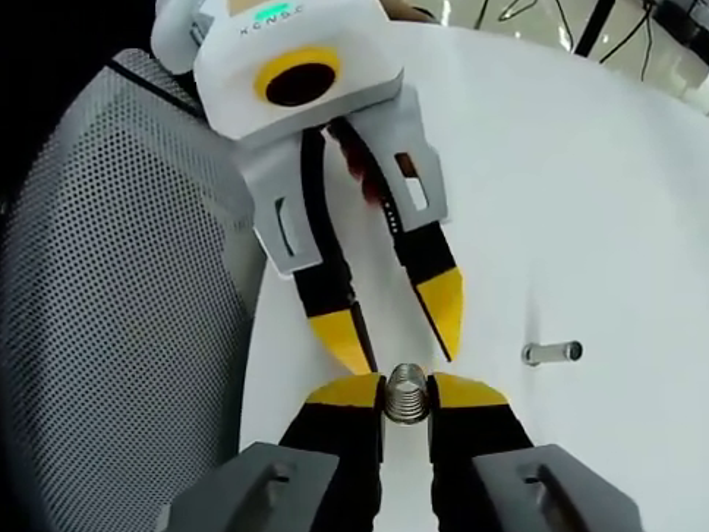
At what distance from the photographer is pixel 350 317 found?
13.8cm

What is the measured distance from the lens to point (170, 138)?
164 millimetres

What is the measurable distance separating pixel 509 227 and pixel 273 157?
0.181m

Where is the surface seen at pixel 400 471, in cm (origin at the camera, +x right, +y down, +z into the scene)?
(2.6, 13.8, 17.3)

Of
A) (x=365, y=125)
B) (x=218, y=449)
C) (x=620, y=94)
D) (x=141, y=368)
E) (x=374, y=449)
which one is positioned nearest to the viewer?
(x=374, y=449)

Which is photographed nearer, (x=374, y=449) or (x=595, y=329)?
(x=374, y=449)

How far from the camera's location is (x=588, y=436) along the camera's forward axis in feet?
0.515

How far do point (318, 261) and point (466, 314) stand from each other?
0.119 m

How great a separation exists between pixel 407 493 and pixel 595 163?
333 mm

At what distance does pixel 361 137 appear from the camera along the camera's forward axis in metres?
0.121

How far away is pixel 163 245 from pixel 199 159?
6.5cm

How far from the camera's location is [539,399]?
0.175 meters

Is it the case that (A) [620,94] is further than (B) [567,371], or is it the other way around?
(A) [620,94]

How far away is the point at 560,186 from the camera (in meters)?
0.224

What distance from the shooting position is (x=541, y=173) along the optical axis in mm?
230

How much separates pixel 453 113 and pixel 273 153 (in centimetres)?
21.2

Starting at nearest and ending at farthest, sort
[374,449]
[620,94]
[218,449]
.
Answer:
[374,449]
[218,449]
[620,94]

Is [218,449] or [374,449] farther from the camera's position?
[218,449]

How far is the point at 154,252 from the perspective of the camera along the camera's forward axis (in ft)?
0.545

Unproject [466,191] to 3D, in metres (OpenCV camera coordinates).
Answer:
(0.089, -0.060, 0.233)

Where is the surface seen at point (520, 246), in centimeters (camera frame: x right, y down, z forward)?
(12.6, -1.3, 21.2)

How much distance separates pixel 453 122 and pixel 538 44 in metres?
0.238

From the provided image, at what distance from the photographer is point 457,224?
0.735ft
